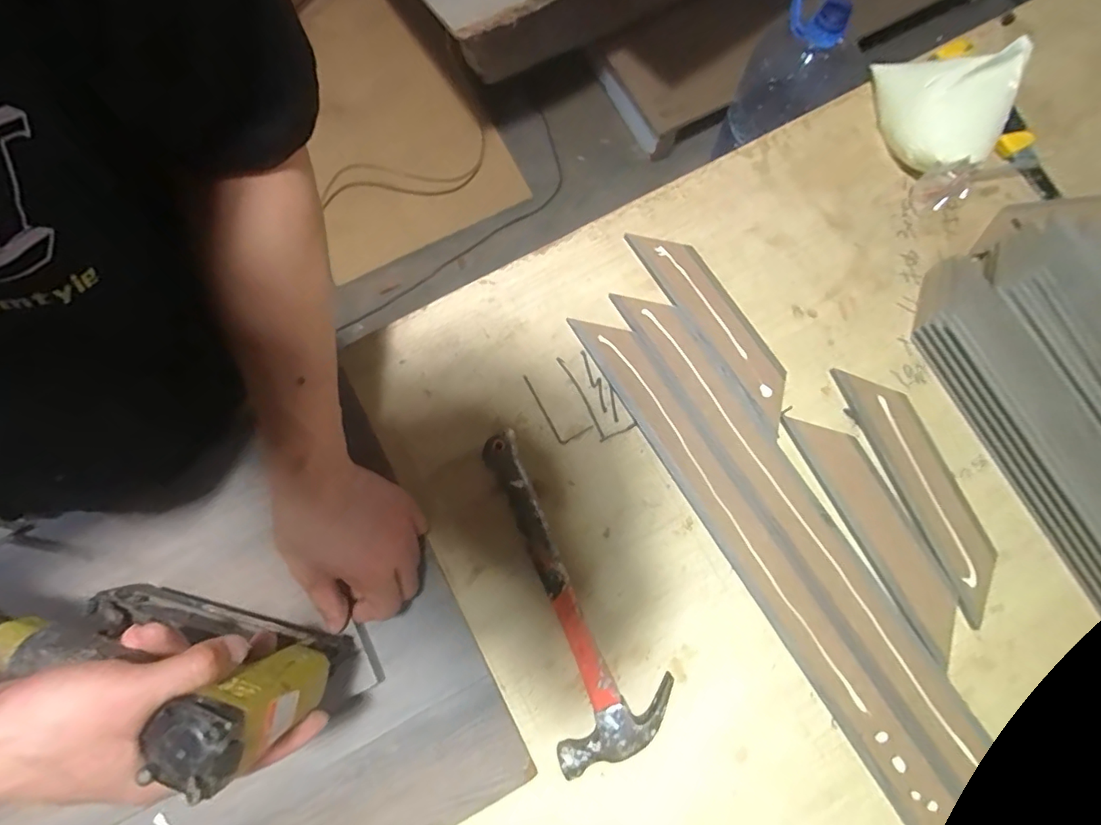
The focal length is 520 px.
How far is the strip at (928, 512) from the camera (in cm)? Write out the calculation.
Endpoints: (833, 370), (980, 626)
Actual size ≈ 24.8 cm
Apparent size = √((980 − 833)² + (626 − 370)²) = 295 px
Distance from the camera = focal length × actual size / apparent size = 520 × 24.8 / 295 = 43.7 cm
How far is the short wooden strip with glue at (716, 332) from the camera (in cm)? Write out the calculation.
Endpoints: (625, 233), (777, 432)
Actual size ≈ 22.5 cm
Apparent size = √((777 − 625)² + (432 − 233)²) = 250 px
Distance from the camera = focal length × actual size / apparent size = 520 × 22.5 / 250 = 46.8 cm
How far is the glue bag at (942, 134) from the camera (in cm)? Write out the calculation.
Endpoints: (938, 60), (938, 210)
Actual size ≈ 14.0 cm
Apparent size = 210 − 60 = 150 px
Distance from the camera = focal length × actual size / apparent size = 520 × 14.0 / 150 = 48.5 cm
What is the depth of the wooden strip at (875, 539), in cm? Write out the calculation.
Endpoints: (788, 416), (947, 664)
Actual size ≈ 24.3 cm
Apparent size = √((947 − 788)² + (664 − 416)²) = 295 px
Distance from the camera = focal length × actual size / apparent size = 520 × 24.3 / 295 = 42.8 cm
